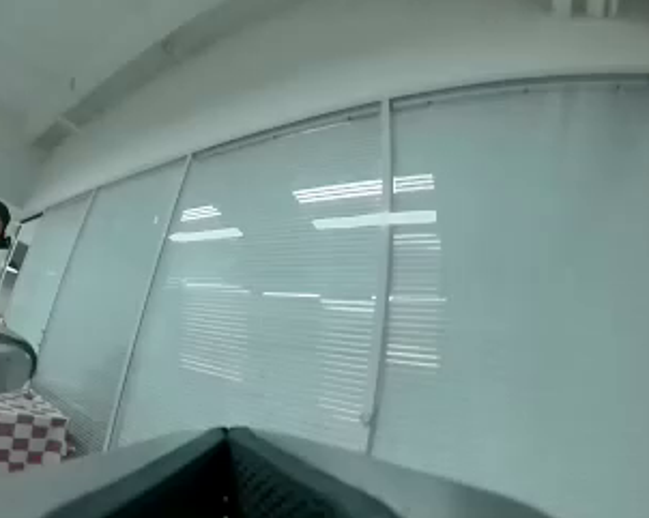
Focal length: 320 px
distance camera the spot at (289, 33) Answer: 1.69 metres.
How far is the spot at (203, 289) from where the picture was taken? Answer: 1.23 metres.
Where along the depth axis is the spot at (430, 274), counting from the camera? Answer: 0.98 metres.
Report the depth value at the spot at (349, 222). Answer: 1.13 metres.
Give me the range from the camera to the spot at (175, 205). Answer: 1.49 metres.
